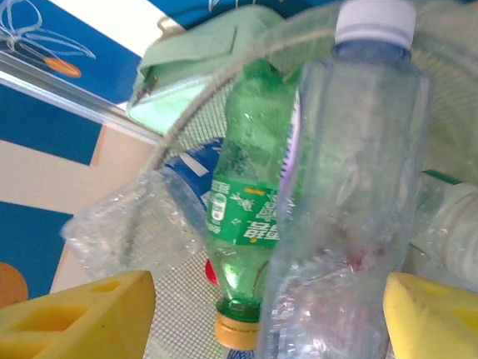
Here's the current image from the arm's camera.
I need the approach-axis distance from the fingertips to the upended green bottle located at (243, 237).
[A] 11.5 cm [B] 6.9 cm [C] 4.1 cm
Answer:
[B] 6.9 cm
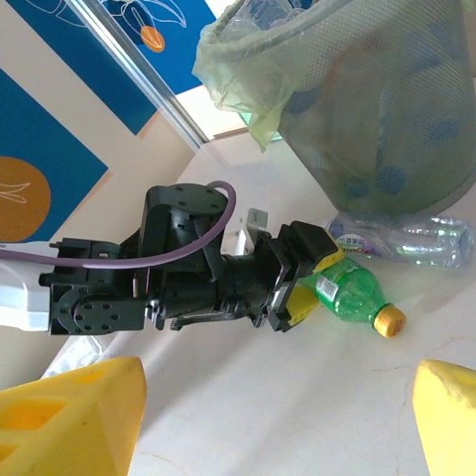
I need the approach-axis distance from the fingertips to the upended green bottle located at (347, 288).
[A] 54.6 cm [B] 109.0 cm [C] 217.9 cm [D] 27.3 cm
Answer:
[D] 27.3 cm
